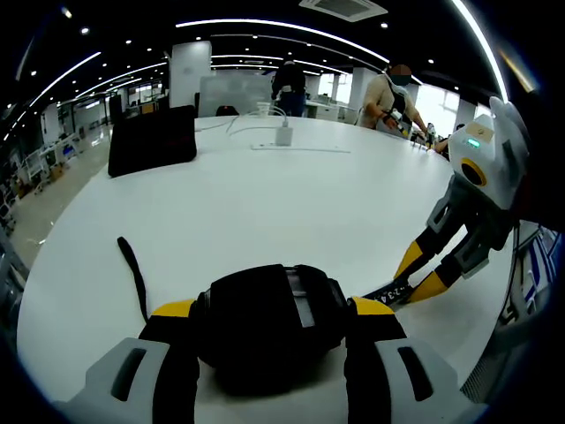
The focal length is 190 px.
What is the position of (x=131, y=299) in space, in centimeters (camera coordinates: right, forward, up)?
(-14.6, 12.8, -8.4)

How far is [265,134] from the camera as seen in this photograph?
0.604 metres

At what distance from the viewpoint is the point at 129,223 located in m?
0.211

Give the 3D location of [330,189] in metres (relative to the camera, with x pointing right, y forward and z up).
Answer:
(0.095, 0.333, 0.047)

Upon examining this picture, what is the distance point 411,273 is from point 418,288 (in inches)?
1.04

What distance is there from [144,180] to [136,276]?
9.62 inches

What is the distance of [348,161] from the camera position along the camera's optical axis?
477mm

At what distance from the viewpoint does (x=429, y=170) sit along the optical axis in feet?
1.955

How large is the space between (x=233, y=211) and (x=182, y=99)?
461.0cm

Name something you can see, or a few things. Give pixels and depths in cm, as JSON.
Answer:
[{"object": "black tape measure case", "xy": [269, 319], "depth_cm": 6.6}]

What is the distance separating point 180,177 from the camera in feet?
1.057

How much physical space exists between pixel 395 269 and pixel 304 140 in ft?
1.682

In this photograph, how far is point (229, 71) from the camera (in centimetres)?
460.4

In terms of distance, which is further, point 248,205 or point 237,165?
point 237,165

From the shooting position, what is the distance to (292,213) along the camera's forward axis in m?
0.266

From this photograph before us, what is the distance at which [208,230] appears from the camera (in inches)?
8.83

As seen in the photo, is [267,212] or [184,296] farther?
[267,212]

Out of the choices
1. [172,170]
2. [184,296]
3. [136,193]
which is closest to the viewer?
[184,296]
